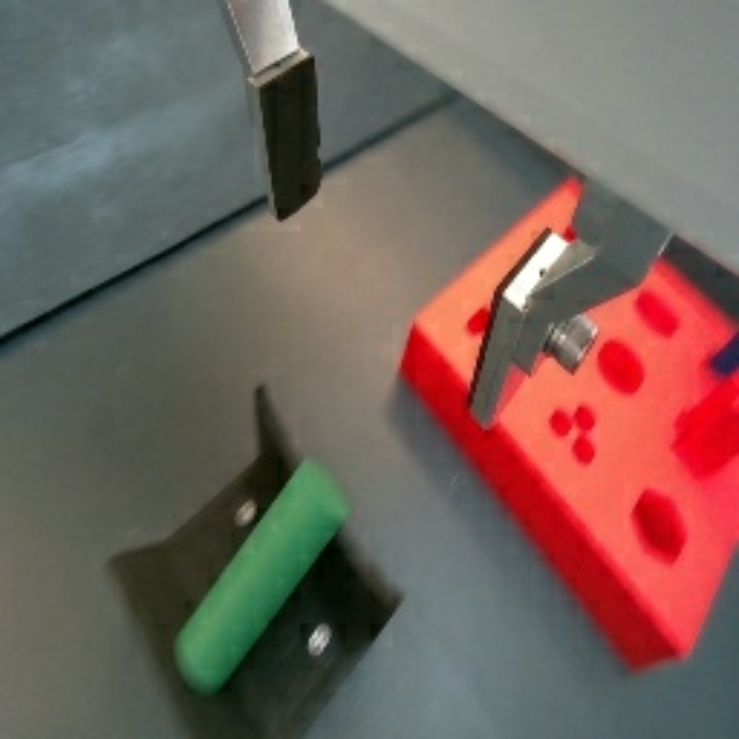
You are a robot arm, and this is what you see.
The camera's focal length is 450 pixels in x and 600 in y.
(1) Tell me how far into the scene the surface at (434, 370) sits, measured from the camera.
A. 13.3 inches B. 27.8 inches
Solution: A
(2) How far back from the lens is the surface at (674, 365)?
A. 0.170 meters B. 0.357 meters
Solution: B
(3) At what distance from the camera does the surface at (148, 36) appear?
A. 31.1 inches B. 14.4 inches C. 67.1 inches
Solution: B
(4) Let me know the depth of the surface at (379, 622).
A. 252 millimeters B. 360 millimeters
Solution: A
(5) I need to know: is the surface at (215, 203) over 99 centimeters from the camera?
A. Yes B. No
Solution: B
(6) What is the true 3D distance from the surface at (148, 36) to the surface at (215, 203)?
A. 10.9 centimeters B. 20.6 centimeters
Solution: A
